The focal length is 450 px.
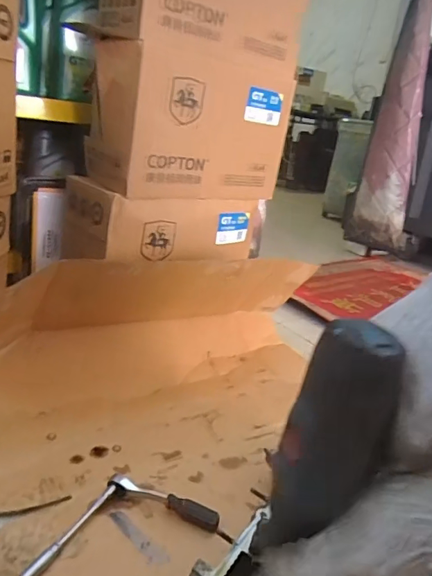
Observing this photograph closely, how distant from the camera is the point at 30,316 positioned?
2.591 feet

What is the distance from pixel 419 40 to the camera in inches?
70.05

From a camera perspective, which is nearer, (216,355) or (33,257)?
(216,355)

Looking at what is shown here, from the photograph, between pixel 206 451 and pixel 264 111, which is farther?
pixel 264 111

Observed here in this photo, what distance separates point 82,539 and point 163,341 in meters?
0.42

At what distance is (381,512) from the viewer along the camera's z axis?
0.27 m

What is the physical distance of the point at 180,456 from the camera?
28.26 inches

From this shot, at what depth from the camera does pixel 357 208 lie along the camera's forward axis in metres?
2.01

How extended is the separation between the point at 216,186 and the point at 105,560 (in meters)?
0.81

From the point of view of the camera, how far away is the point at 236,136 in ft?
3.59

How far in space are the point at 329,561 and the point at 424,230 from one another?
2.12 m

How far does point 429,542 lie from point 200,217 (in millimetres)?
928

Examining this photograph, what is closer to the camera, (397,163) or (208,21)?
(208,21)

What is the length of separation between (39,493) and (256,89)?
36.60 inches

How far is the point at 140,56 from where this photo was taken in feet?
2.68

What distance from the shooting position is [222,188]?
3.719ft

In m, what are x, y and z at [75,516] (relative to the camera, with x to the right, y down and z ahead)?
(-0.174, 0.282, 0.602)

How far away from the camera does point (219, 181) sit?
1118mm

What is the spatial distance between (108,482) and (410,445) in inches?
18.96

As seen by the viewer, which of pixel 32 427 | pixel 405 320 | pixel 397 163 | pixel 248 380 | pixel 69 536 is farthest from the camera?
pixel 397 163

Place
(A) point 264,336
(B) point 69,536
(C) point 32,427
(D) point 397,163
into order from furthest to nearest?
(D) point 397,163, (A) point 264,336, (C) point 32,427, (B) point 69,536

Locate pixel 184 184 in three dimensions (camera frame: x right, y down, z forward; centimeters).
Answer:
(-7.6, -24.8, 105.4)

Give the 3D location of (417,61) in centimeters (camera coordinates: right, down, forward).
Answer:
(85.2, -96.0, 179.7)
